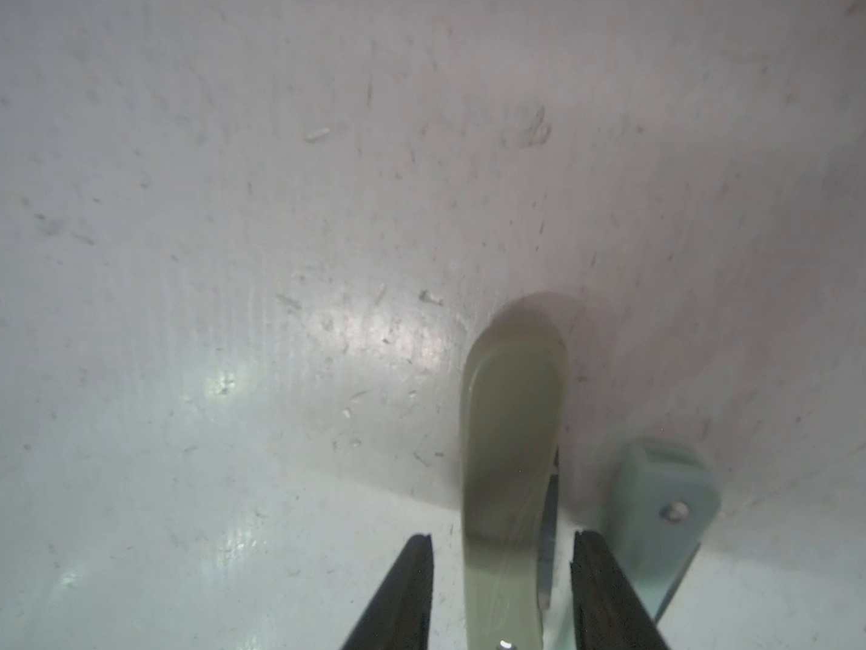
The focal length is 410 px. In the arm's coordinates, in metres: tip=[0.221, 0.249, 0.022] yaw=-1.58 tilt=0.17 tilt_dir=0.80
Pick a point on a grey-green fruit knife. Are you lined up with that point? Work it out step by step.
Grey-green fruit knife: at (511, 443)
Going straight down, the gripper lands at: (488, 547)
Gap right in the picture: about 0.005 m
Gap up in the picture: about 0.027 m
Picture right, in the arm's axes = (cos(yaw), sin(yaw)) = (cos(-1.58), sin(-1.58)) = (-0.009, -1.000)
Picture up, in the arm's axes = (-sin(yaw), cos(yaw)) = (1.000, -0.009)
Move = gap right * picture right + gap up * picture up = 0.005 * (-0.009, -1.000) + 0.027 * (1.000, -0.009) = (0.027, -0.005) m
New position = tip + move = (0.221, 0.249) + (0.027, -0.005) = (0.248, 0.244) m
Length of the move = sqrt(0.027^2 + (-0.005)^2) = 0.027 m
Lined up (within 0.02 m)? 0.027 >= 0.02, so no
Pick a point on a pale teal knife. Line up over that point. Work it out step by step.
Pale teal knife: at (663, 505)
Going straight down, the gripper lands at: (488, 547)
Gap right in the picture: about 0.037 m
Gap up in the picture: about 0.014 m
Picture right, in the arm's axes = (cos(yaw), sin(yaw)) = (cos(-1.58), sin(-1.58)) = (-0.009, -1.000)
Picture up, in the arm's axes = (-sin(yaw), cos(yaw)) = (1.000, -0.009)
Move = gap right * picture right + gap up * picture up = 0.037 * (-0.009, -1.000) + 0.014 * (1.000, -0.009) = (0.014, -0.037) m
New position = tip + move = (0.221, 0.249) + (0.014, -0.037) = (0.235, 0.212) m
Length of the move = sqrt(0.014^2 + (-0.037)^2) = 0.040 m
Lined up already (within 0.02 m)? 0.040 >= 0.02, so no
